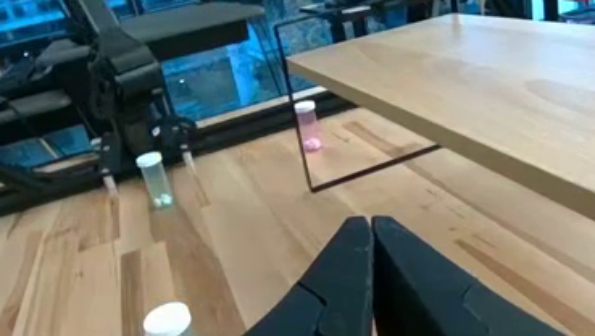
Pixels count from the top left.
Which of the surface at (565, 310) and the surface at (307, 196) is at the front, depth-wise?
[A] the surface at (307, 196)
[B] the surface at (565, 310)
[B] the surface at (565, 310)
Hey, which is nearer the camera, the surface at (234, 41) or the surface at (547, 71)?
[A] the surface at (547, 71)
[B] the surface at (234, 41)
[A] the surface at (547, 71)
Can you tell me whether the surface at (78, 75) or the surface at (36, 181) is closer to the camera?
[A] the surface at (78, 75)
[B] the surface at (36, 181)
[B] the surface at (36, 181)
Tell me the distance between the surface at (221, 39) and the surface at (565, 310).
[A] 0.899 m
[B] 0.413 m
[C] 0.609 m
[D] 0.280 m
[A] 0.899 m
Where along the depth axis is the surface at (221, 39), counting from the camera?
[A] 1.081 m
[B] 0.583 m
[C] 0.315 m
[D] 2.005 m
[A] 1.081 m
